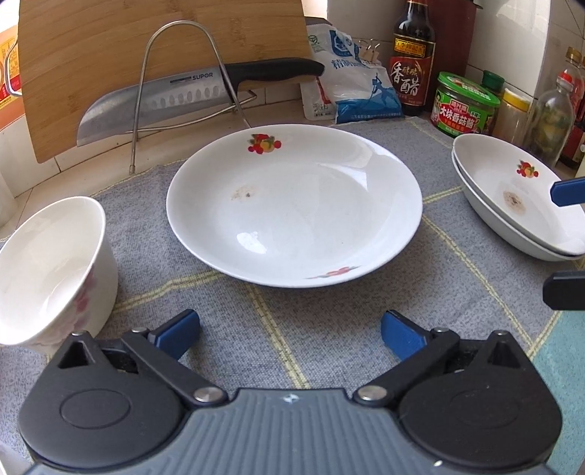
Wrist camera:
Q1. Of the spot at (x=186, y=390) and the spot at (x=59, y=278), which has the smaller depth?
a: the spot at (x=186, y=390)
b: the spot at (x=59, y=278)
A1. a

Q2. Of the single white plate located at (x=293, y=205) and the grey checked mat located at (x=330, y=331), which has the smaller depth?
a: the single white plate
b: the grey checked mat
A2. b

Q3. Of the spot at (x=129, y=142) and the white bowl located at (x=50, y=268), which has the smaller depth?
a: the white bowl located at (x=50, y=268)
b: the spot at (x=129, y=142)
A3. a

Q4. Of the spot at (x=297, y=213) and the spot at (x=265, y=275), which has the smaller depth?
a: the spot at (x=265, y=275)
b: the spot at (x=297, y=213)
A4. a

Q5. Of the spot at (x=450, y=209) and the spot at (x=323, y=304), which has the smaller depth?
a: the spot at (x=450, y=209)
b: the spot at (x=323, y=304)
A5. b

Q6. In three-dimensional space, how far apart are the grey checked mat located at (x=330, y=331) and the white bowl located at (x=50, y=268)?
a: 3.9 inches
b: 16.3 inches
c: 1.9 inches
d: 7.9 inches
A6. d

